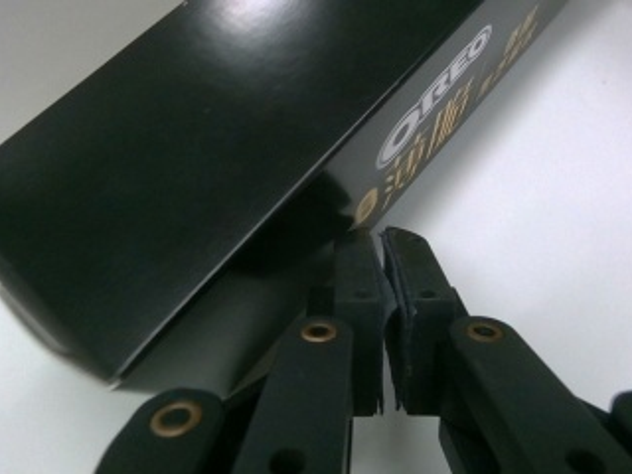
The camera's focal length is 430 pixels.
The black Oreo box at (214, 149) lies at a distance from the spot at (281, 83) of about 0.6 inches.
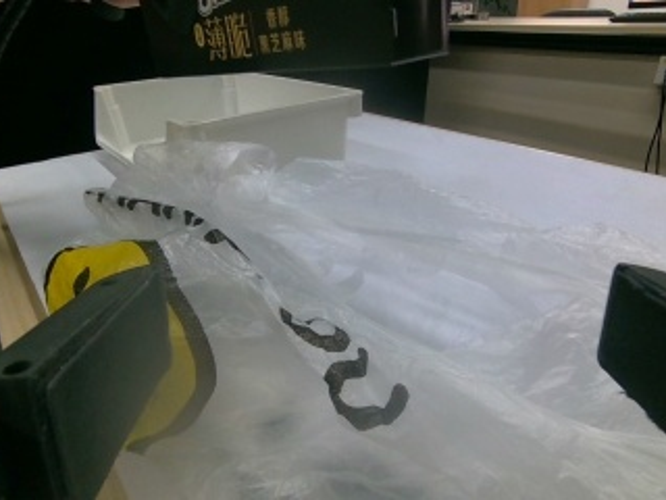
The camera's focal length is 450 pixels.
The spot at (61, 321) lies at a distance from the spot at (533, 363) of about 8.4 inches.
